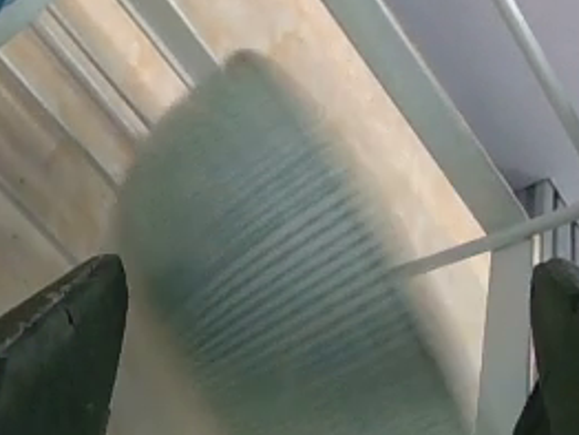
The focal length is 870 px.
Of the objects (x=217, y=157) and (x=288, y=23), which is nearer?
(x=217, y=157)

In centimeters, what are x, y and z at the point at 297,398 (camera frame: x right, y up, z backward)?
(0.2, -3.3, -15.8)

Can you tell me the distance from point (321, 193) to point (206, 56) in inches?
4.52

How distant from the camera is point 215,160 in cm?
16.2

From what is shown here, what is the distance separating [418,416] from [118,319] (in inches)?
2.21

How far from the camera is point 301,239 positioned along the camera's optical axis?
0.154 m

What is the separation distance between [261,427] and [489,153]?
1.727ft

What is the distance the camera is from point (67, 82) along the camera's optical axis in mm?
287

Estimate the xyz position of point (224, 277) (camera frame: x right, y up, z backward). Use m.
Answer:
(-0.012, -0.011, -0.157)

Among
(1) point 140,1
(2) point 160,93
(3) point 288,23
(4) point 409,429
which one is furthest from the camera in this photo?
(3) point 288,23

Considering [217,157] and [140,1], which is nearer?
[217,157]

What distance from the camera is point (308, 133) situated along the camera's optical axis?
0.159m

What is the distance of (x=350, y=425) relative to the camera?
158mm

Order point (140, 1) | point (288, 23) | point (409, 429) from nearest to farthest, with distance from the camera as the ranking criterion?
point (409, 429) < point (140, 1) < point (288, 23)

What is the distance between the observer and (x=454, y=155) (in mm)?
254

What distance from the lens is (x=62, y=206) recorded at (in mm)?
268

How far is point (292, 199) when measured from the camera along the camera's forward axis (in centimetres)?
15.5

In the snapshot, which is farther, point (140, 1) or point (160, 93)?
point (160, 93)

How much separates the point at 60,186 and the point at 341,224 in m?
0.142

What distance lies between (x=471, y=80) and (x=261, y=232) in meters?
0.496

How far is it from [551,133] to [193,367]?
0.525m

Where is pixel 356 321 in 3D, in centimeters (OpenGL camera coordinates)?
(1.2, -1.8, -15.3)

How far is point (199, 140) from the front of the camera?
0.543 ft
